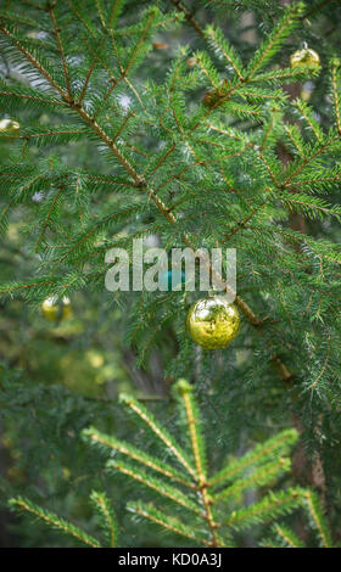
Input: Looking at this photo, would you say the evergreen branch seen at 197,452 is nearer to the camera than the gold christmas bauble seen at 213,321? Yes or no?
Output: yes
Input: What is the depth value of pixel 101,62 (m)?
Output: about 0.687 m
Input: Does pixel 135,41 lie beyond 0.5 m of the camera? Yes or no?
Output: yes
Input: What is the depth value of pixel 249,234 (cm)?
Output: about 77.3 cm
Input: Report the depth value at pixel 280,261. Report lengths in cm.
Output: about 77.0 cm
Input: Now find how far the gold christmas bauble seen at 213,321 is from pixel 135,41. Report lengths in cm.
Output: about 32.7 cm
